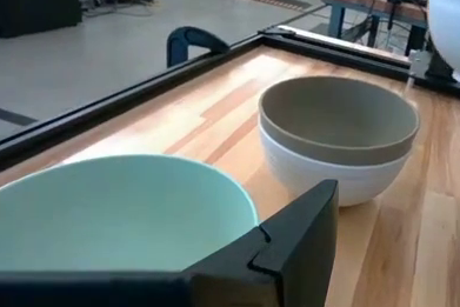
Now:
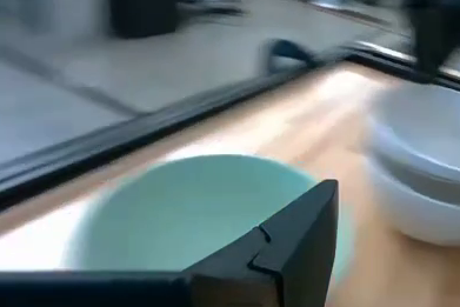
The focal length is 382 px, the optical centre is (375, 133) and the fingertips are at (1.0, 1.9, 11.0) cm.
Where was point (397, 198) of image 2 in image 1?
[300, 169]
